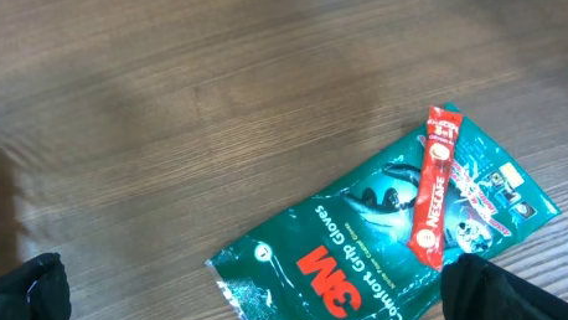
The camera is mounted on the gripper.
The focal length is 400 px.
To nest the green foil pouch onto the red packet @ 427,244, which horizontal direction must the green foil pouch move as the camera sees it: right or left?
right
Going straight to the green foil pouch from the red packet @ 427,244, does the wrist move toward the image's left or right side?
left
